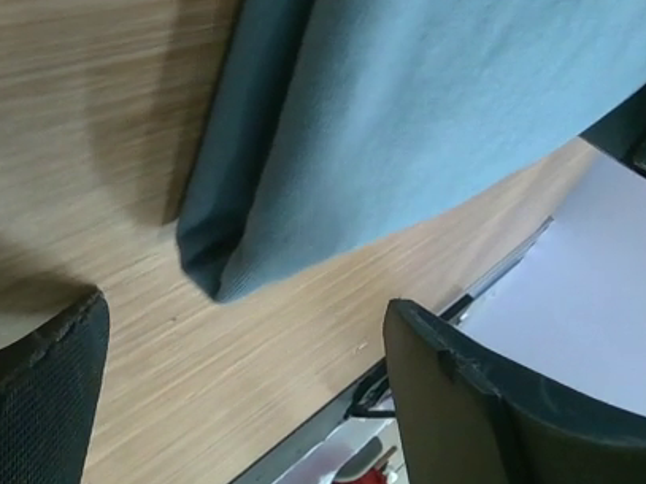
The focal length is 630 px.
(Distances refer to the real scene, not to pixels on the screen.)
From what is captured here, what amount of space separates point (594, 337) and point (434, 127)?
81.7 centimetres

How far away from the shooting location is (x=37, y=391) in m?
0.094

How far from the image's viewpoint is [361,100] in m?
0.113

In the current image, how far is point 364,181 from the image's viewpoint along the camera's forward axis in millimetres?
138

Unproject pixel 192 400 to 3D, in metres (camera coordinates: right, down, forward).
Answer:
(-0.054, 0.065, 0.254)

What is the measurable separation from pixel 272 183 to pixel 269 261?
2.1 cm

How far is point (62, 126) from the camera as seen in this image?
0.323ft

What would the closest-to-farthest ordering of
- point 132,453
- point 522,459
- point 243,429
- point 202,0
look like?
point 522,459 → point 202,0 → point 132,453 → point 243,429

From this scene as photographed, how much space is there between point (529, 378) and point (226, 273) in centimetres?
6.9

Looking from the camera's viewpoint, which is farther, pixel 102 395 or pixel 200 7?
pixel 102 395

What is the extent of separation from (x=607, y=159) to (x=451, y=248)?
1.331ft

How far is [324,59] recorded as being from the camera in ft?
0.339

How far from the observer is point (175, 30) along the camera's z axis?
0.339ft

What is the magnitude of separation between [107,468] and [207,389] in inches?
1.93

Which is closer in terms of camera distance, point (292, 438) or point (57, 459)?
point (57, 459)

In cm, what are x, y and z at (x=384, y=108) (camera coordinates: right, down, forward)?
(1.2, -2.6, 12.2)

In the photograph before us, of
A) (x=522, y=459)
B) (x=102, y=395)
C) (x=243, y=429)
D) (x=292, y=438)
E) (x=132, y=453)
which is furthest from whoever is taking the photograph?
(x=292, y=438)

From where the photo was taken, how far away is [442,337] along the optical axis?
115 millimetres

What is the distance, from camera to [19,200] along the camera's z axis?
0.337 feet

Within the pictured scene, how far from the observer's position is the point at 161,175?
0.423ft

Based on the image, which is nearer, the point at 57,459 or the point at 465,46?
the point at 57,459

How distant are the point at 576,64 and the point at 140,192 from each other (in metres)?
0.130

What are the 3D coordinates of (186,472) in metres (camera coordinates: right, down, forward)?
(-0.074, 0.124, 0.332)
